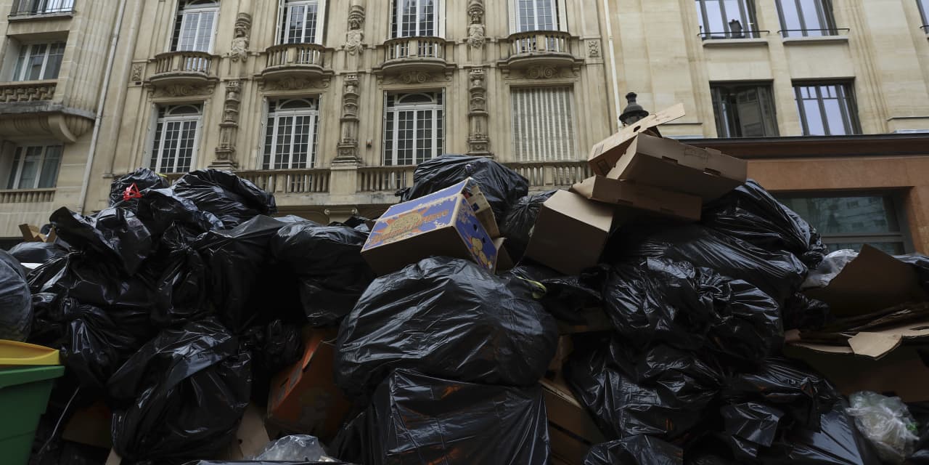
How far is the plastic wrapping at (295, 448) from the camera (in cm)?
208.4
